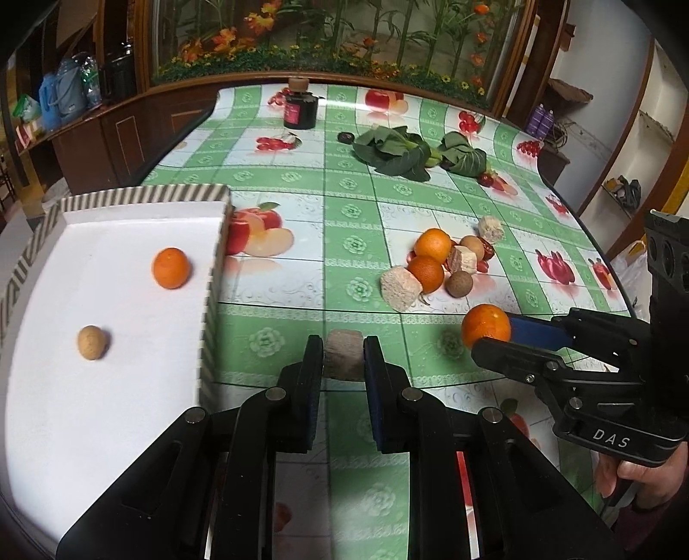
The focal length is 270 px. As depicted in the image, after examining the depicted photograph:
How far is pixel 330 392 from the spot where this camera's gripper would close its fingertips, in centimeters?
4.1

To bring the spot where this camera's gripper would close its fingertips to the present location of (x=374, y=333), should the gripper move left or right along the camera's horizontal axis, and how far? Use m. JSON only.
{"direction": "right", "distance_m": 0.024}

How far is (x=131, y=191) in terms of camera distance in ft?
0.599

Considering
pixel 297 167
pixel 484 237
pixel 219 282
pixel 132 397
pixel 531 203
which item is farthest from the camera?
pixel 531 203

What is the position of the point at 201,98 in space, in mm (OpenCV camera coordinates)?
(-628, -822, 853)

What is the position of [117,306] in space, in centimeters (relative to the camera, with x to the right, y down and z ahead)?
(-17.3, 2.0, 15.0)

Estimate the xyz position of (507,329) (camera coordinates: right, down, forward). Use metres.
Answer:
(0.099, 0.029, 0.135)

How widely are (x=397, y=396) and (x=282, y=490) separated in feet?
0.326

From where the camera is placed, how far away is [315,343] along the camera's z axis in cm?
11.5

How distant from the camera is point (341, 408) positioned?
0.486ft

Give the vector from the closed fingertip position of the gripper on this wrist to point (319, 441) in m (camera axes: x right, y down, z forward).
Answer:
(-0.012, 0.058, 0.003)

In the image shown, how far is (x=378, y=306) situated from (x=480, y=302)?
10.0 centimetres

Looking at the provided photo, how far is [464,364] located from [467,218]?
0.195 m

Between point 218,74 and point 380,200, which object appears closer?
point 380,200

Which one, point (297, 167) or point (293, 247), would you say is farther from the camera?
point (297, 167)

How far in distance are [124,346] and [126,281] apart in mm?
59

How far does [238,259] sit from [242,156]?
0.191 m

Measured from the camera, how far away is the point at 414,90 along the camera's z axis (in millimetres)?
963

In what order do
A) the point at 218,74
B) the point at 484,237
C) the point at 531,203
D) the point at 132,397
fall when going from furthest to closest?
the point at 218,74, the point at 531,203, the point at 484,237, the point at 132,397

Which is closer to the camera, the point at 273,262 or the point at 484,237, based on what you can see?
the point at 273,262

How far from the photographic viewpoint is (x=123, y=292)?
6.23 inches

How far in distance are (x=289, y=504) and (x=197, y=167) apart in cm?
36.4

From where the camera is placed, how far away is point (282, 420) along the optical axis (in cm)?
7.3

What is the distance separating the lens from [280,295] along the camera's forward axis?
0.193m

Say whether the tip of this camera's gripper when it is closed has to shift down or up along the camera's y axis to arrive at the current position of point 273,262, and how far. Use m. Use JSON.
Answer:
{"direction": "up", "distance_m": 0.050}

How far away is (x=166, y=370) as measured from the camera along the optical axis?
0.448ft

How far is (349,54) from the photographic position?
2.861 feet
